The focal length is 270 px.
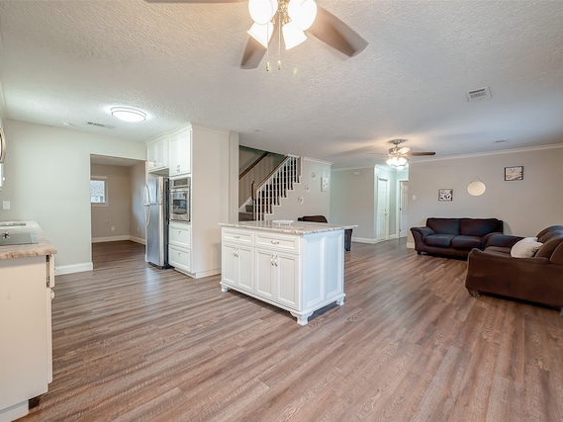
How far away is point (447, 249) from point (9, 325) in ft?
21.6

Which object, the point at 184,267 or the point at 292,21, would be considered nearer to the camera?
the point at 292,21

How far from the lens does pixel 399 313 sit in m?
2.90

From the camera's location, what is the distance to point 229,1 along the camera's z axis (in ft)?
4.44

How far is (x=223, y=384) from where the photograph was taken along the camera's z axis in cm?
175

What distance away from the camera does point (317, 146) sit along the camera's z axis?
5617 millimetres

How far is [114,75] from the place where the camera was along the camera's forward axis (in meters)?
2.49

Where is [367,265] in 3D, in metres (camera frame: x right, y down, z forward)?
(1.65, 1.04, 5.11)

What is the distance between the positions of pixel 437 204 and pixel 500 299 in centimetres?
400

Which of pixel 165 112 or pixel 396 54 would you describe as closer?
pixel 396 54

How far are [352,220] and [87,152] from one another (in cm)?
690

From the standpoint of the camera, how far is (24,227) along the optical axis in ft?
9.35

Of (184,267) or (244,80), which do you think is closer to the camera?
(244,80)

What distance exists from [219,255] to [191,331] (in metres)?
2.06

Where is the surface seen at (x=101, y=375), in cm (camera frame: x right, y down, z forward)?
(-125, 114, 183)

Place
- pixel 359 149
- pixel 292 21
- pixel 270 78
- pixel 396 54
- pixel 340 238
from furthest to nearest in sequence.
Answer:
1. pixel 359 149
2. pixel 340 238
3. pixel 270 78
4. pixel 396 54
5. pixel 292 21

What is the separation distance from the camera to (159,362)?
6.51 feet

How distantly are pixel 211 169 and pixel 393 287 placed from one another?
3.29 m

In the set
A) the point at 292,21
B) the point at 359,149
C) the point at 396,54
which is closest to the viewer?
the point at 292,21

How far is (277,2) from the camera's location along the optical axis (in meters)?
1.40

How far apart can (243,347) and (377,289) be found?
2240 millimetres

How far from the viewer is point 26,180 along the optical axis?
399 cm

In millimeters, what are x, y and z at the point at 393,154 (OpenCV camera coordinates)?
(2114, -1067, 5036)
